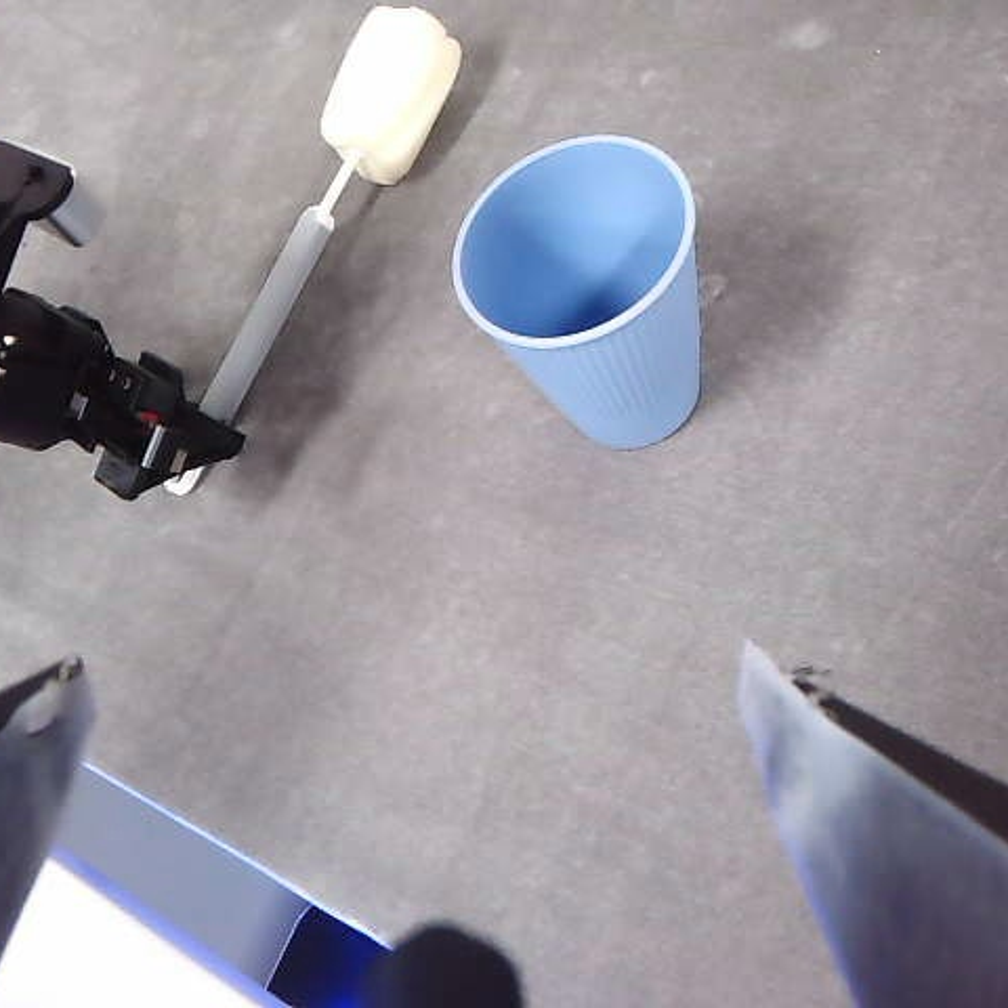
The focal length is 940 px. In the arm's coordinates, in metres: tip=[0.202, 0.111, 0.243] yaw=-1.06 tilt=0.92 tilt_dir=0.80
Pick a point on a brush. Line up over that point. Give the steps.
Brush: at (274, 316)
Going straight down, the gripper lands at: (657, 885)
Offset right in the picture: about -0.163 m
Offset up in the picture: about 0.276 m
Picture right, in the arm's axes = (cos(yaw), sin(yaw)) = (cos(-1.06), sin(-1.06)) = (0.489, -0.872)
Picture up, in the arm's axes = (-sin(yaw), cos(yaw)) = (0.872, 0.489)
Move = offset right * picture right + offset up * picture up = -0.163 * (0.489, -0.872) + 0.276 * (0.872, 0.489) = (0.161, 0.277) m
Target = tip + move = (0.202, 0.111) + (0.161, 0.277) = (0.363, 0.388) m
Distance to move = sqrt(0.161^2 + 0.277^2) = 0.320 m
Lined up before moving (within 0.02 m)? 0.320 >= 0.02, so no
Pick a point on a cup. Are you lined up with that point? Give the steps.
Cup: at (589, 295)
Going straight down, the gripper lands at: (657, 885)
Offset right in the picture: about 0.003 m
Offset up in the picture: about 0.222 m
Picture right, in the arm's axes = (cos(yaw), sin(yaw)) = (cos(-1.06), sin(-1.06)) = (0.489, -0.872)
Picture up, in the arm's axes = (-sin(yaw), cos(yaw)) = (0.872, 0.489)
Move = offset right * picture right + offset up * picture up = 0.003 * (0.489, -0.872) + 0.222 * (0.872, 0.489) = (0.195, 0.106) m
Target = tip + move = (0.202, 0.111) + (0.195, 0.106) = (0.397, 0.217) m
Distance to move = sqrt(0.195^2 + 0.106^2) = 0.222 m
Lined up (within 0.02 m)? 0.222 >= 0.02, so no
